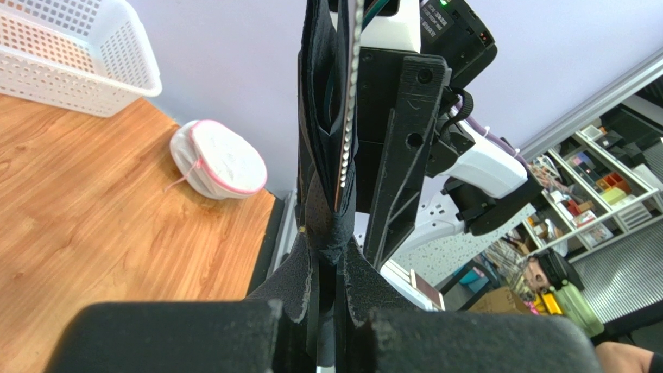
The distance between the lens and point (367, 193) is 0.22 metres.
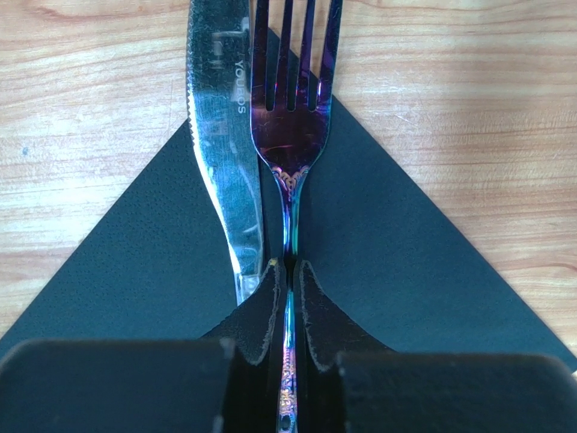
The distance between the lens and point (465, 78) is 0.13 metres.
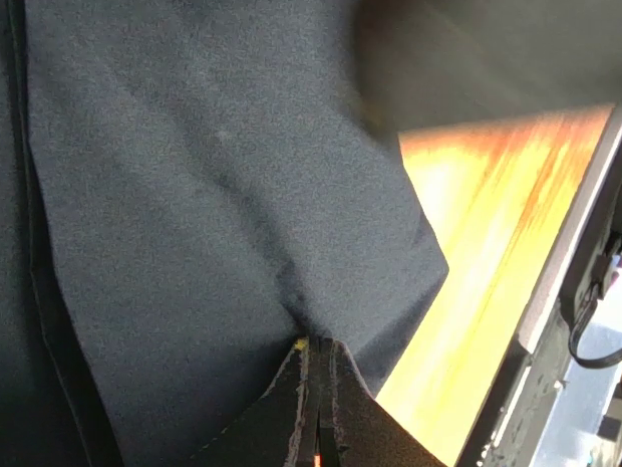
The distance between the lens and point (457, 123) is 0.07 metres.
